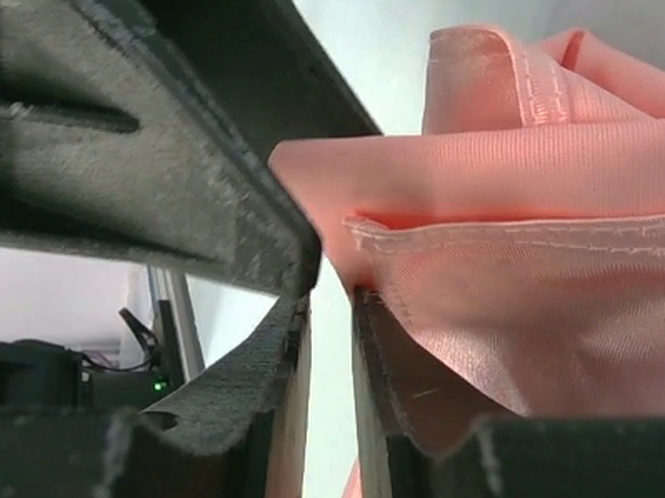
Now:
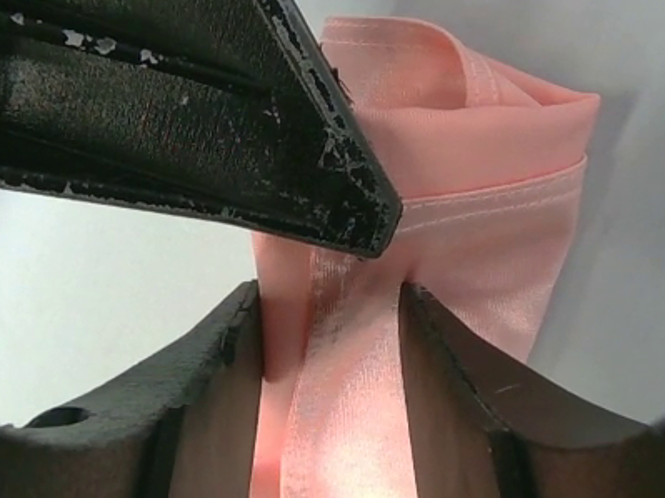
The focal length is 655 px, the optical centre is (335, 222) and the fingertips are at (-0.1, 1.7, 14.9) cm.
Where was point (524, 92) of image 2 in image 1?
[628, 104]
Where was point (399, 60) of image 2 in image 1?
[464, 77]
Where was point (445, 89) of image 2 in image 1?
[512, 107]
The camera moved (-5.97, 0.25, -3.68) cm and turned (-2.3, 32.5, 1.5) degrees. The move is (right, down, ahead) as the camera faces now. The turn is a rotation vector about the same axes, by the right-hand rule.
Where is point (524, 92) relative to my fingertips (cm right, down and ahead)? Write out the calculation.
Same point in image 1: (628, 104)
Lens distortion: small
With the camera's turn undone = (628, 104) rotated by (2.3, -32.5, -1.5) degrees = (236, 84)
Disparity in x = 236 - 524 = -288 px
Pixels from centre = 236 - 335 = -99 px
Depth = (focal length * move right - pixels from centre * move ahead) / disparity = (655 * (-5.97) - (-99) * (-3.68)) / (-288) = (-3910.35 - 364.32) / (-288) = -4274.67 / (-288) = 14.8 cm
Right of the camera = (x - centre x) * depth / focal length = (524 - 335) * 14.8 / 655 = 4.3 cm
Down from the camera = (y - centre y) * depth / focal length = (92 - 222) * 14.8 / 655 = -2.9 cm
From the fingertips = (right, down, depth) - fingertips = (4.3, -2.9, 14.8) - (-0.1, 1.7, 14.9) = (4.4, -4.6, -0.1) cm
Between the fingers? no
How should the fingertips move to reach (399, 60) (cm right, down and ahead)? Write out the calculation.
Same point in image 1: (464, 77)
Lens distortion: small
With the camera's turn undone = (464, 77) rotated by (2.3, -32.5, -1.5) degrees = (74, 41)
Disparity in x = 74 - 399 = -325 px
Pixels from centre = 74 - 335 = -261 px
Depth = (focal length * move right - pixels from centre * move ahead) / disparity = (655 * (-5.97) - (-261) * (-3.68)) / (-325) = (-3910.35 - 960.48) / (-325) = -4870.83 / (-325) = 15.0 cm
Right of the camera = (x - centre x) * depth / focal length = (399 - 335) * 15.0 / 655 = 1.5 cm
Down from the camera = (y - centre y) * depth / focal length = (60 - 222) * 15.0 / 655 = -3.7 cm
From the fingertips = (right, down, depth) - fingertips = (1.5, -3.7, 15.0) - (-0.1, 1.7, 14.9) = (1.6, -5.4, 0.1) cm
Between the fingers? no
